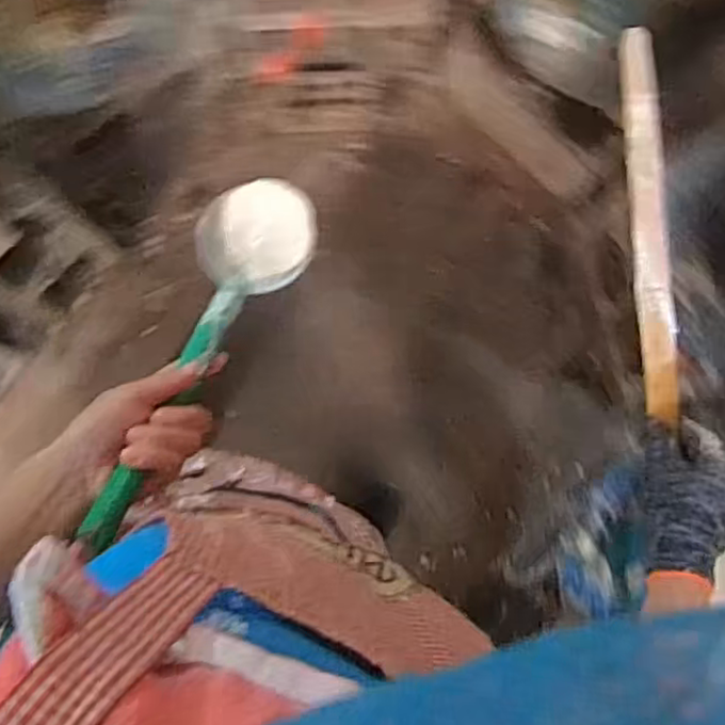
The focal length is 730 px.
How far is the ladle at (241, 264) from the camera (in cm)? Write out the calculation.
Opposite edges: (310, 200), (76, 533)
Real span ≈ 30.0 cm
Span in pixels = √((310 - 76)² + (533 - 200)²) = 407 px
Distance from the camera = focal length × real span / span in pixels = 730 × 30.0 / 407 = 53.8 cm
